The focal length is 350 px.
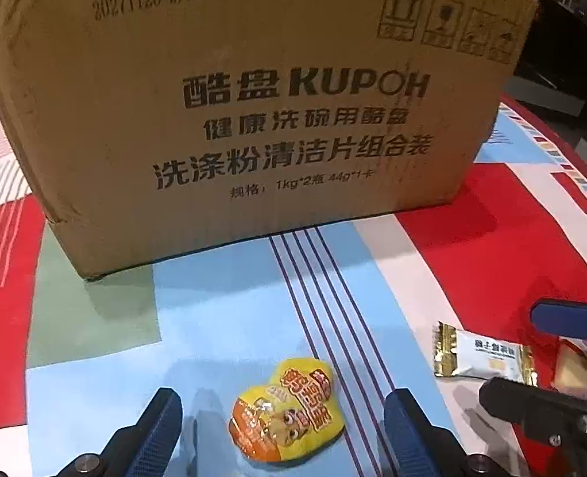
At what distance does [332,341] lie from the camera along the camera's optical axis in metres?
0.15

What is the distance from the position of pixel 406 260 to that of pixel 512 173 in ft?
0.58

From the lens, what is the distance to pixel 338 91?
132mm

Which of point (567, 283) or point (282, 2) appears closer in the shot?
point (282, 2)

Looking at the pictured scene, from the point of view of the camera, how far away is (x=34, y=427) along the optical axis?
0.348 ft

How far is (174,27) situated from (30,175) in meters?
0.07

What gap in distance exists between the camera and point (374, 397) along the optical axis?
133mm

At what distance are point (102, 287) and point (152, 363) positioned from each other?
52mm

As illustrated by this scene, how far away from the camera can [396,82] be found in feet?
0.44

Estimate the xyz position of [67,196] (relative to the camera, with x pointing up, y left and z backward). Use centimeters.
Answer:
(2.0, 8.9, -12.0)

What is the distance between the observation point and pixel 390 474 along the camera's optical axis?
111 millimetres

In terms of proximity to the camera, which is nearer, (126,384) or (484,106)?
(126,384)

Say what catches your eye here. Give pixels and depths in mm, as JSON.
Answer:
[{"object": "cardboard box", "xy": [253, 101], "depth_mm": 123}, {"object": "yellow-orange snack pack", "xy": [287, 411], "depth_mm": 111}]

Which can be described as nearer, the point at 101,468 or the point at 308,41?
the point at 101,468

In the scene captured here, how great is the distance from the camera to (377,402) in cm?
13.2

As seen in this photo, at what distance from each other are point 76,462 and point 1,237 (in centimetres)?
19.5

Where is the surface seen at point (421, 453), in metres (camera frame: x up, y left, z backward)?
(-0.053, -0.033, -0.073)

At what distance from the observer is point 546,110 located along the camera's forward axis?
2.41 metres
